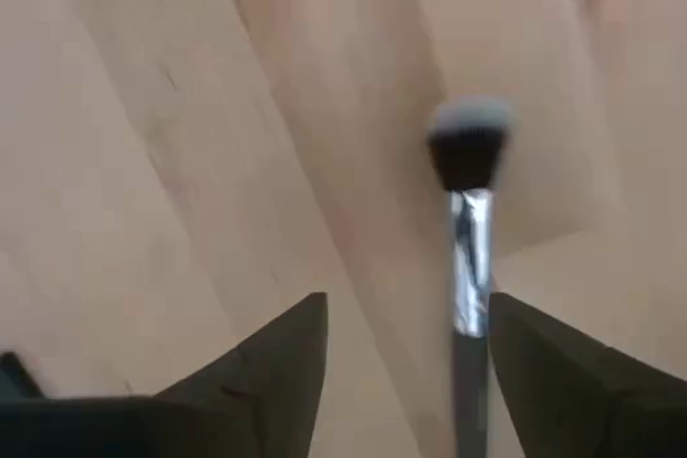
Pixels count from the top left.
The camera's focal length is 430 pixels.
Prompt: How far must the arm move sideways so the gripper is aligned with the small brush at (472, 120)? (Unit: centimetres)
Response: It's 2.0 centimetres right.

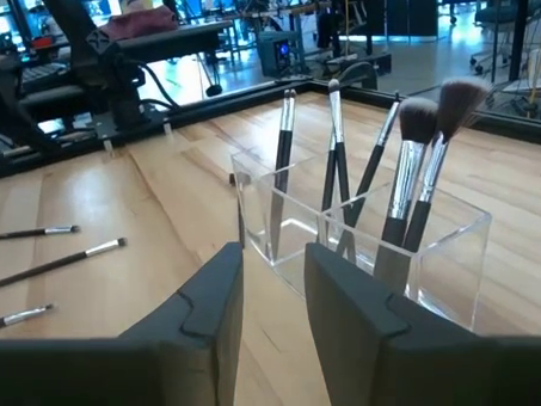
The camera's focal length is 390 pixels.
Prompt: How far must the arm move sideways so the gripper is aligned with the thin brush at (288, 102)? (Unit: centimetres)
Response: It's 3.1 centimetres right.

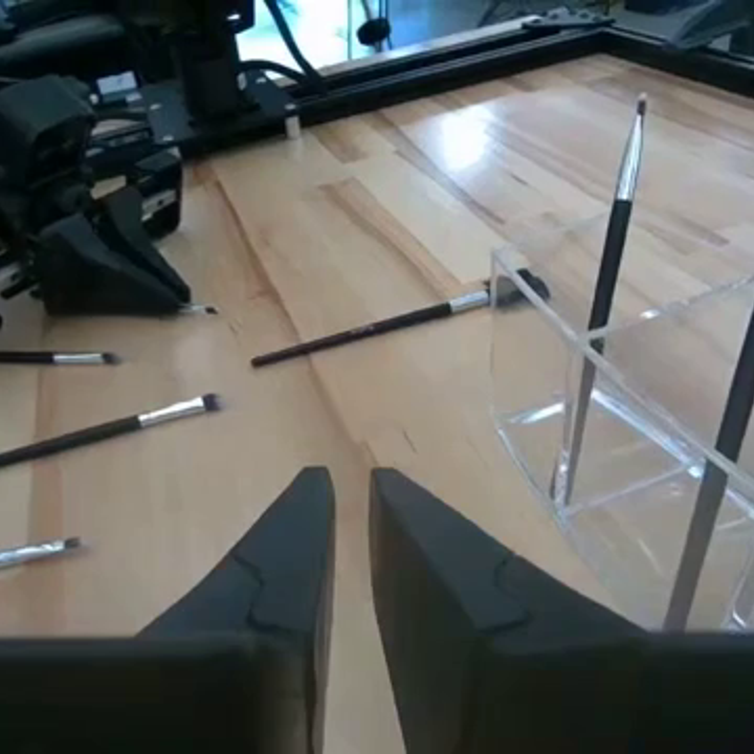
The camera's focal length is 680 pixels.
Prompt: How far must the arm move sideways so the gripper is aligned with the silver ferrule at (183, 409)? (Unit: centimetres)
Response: It's 5.9 centimetres left.

